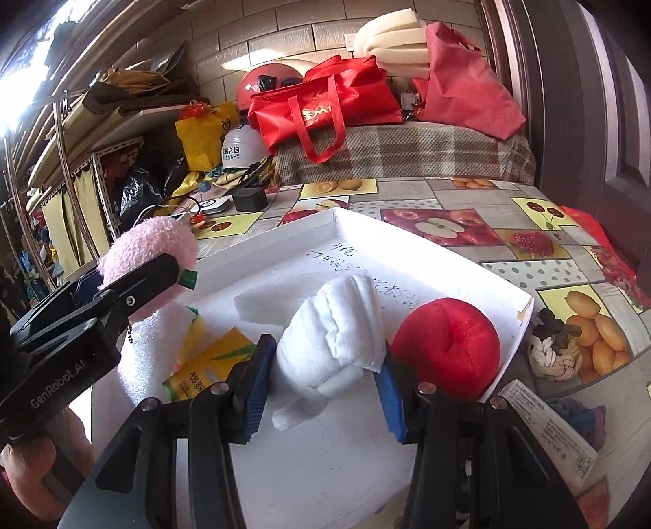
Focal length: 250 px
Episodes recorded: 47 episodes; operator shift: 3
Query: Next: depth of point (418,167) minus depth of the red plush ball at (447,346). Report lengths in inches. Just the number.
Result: 18.0
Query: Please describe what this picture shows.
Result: Black gripper jaws reach towards a knotted white cloth in a shallow white box that also holds a round red item, on a table with a fruit-patterned covering, with red bags and other household items behind.
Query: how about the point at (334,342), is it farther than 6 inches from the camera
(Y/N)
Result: N
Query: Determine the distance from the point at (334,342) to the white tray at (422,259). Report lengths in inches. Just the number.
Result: 6.5
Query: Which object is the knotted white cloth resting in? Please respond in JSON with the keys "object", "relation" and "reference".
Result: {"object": "knotted white cloth", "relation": "in", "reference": "shallow white box"}
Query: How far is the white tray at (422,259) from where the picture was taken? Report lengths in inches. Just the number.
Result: 8.8
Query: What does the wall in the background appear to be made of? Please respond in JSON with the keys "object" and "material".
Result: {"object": "background wall", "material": "brick or block"}
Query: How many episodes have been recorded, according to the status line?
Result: 47 episodes
